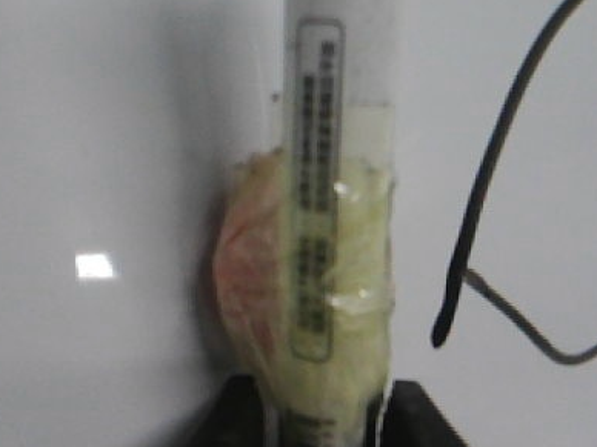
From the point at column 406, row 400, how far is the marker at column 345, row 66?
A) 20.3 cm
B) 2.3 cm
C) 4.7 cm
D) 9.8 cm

C) 4.7 cm

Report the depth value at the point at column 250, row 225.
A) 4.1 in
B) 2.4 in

A) 4.1 in

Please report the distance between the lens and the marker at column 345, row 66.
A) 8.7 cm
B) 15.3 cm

A) 8.7 cm

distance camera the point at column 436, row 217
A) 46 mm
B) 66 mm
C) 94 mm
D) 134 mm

D) 134 mm

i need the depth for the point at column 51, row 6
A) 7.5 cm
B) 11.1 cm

B) 11.1 cm

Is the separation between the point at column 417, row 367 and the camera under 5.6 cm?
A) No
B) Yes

A) No

